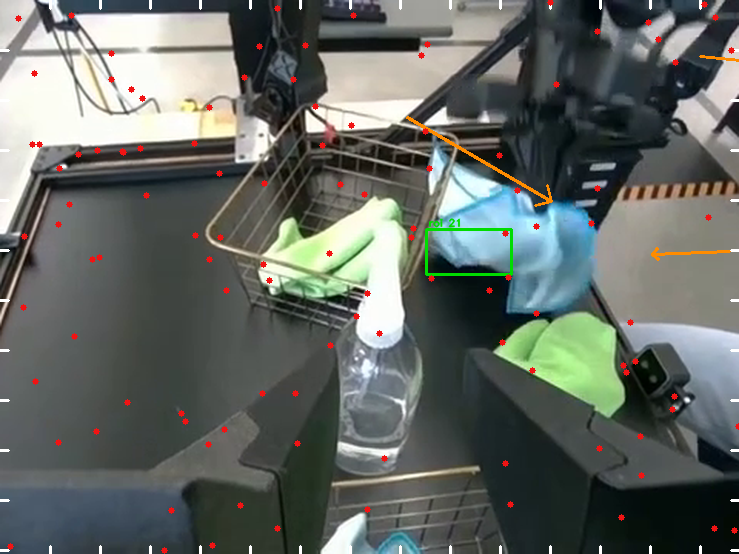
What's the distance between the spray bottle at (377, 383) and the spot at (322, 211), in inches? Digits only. 15.9
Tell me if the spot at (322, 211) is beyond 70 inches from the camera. No
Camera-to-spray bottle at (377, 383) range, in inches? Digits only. 14.7
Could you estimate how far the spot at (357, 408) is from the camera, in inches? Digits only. 15.5
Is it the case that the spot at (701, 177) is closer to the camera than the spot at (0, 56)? Yes
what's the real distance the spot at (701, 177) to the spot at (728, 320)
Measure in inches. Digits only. 32.9
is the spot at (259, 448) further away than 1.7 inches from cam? Yes
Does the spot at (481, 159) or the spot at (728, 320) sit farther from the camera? spot at (728, 320)
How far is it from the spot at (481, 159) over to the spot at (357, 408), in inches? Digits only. 22.0
